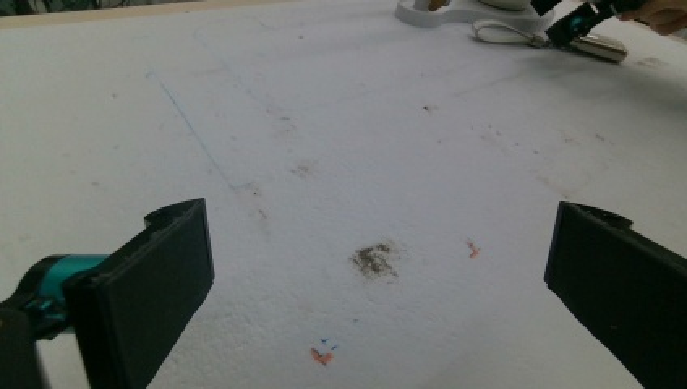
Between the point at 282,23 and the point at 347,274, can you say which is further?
the point at 282,23

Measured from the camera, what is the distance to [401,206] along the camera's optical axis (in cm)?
20.4

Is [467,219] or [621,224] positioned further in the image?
[467,219]

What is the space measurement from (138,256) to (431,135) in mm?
227

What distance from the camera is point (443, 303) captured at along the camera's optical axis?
0.16 meters

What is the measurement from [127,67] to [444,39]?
318 millimetres

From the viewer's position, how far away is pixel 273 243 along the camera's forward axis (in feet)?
0.57

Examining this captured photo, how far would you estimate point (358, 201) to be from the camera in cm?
20.3

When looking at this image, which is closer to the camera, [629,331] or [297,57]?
[629,331]

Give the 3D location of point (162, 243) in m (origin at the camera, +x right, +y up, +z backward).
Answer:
(-0.036, -0.010, -0.070)

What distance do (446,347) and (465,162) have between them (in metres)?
0.13

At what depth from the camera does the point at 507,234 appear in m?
0.20

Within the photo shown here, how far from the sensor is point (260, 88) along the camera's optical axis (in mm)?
274

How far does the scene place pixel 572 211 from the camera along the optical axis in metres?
0.09

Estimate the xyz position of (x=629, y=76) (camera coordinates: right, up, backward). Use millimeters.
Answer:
(319, 129, -386)

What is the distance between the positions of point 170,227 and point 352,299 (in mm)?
103

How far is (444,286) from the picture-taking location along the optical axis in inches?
6.71

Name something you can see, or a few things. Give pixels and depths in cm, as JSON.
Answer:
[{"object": "strap", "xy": [519, 33], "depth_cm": 42.8}]
